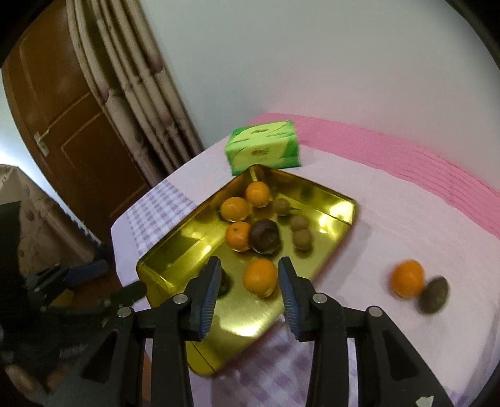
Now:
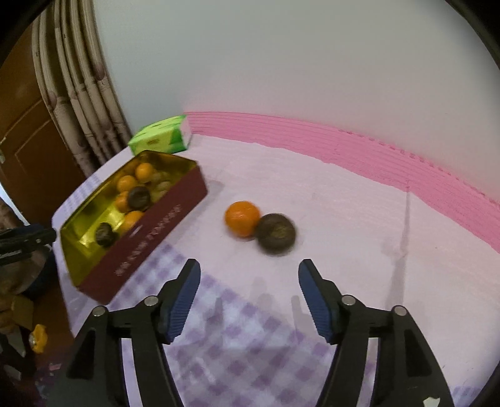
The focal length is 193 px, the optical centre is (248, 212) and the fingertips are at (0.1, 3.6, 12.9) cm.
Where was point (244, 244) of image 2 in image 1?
[403, 302]
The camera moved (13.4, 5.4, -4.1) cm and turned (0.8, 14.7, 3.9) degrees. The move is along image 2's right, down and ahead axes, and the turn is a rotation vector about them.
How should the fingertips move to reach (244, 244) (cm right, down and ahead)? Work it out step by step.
In image 1: (403, 302)
Lens distortion: too large to triangulate
Estimated depth ≈ 21.2 cm
Right of the camera = (x - centre x) * depth / focal length = (244 - 248) * 21.2 / 193 = -0.4 cm
Down from the camera = (y - centre y) * depth / focal length = (244 - 212) * 21.2 / 193 = 3.5 cm
From the fingertips = (right, down, depth) - fingertips = (-0.4, 3.5, 21.2) - (0.1, 3.6, 12.9) = (-0.5, -0.1, 8.3) cm
Would closing now pinch that exact spot? no
